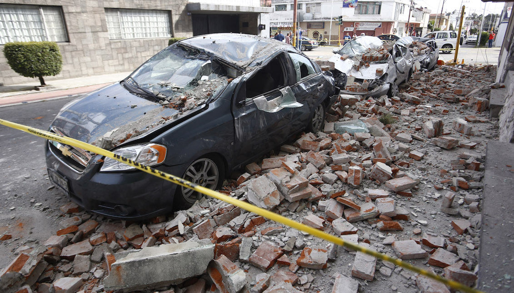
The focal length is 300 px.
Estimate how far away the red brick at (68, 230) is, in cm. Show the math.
Opposite edges: (56, 233), (78, 227)
Real size ≈ 22.8 cm
Apparent size = sqrt((78 - 56)^2 + (233 - 227)^2) = 23 px
Distance = focal length * real size / apparent size = 300 * 22.8 / 23 = 297.4 cm
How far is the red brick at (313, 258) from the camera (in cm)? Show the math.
Opposite edges: (297, 259), (327, 259)
Real size ≈ 25.8 cm
Apparent size = 327 - 297 = 30 px
Distance = focal length * real size / apparent size = 300 * 25.8 / 30 = 258.0 cm
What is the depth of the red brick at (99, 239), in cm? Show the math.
Opposite edges: (89, 241), (106, 236)
Real size ≈ 17.1 cm
Apparent size = sqrt((106 - 89)^2 + (241 - 236)^2) = 18 px
Distance = focal length * real size / apparent size = 300 * 17.1 / 18 = 285.0 cm
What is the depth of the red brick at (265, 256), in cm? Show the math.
Opposite edges: (275, 244), (256, 267)
Real size ≈ 25.1 cm
Apparent size = sqrt((275 - 256)^2 + (267 - 244)^2) = 30 px
Distance = focal length * real size / apparent size = 300 * 25.1 / 30 = 251.0 cm
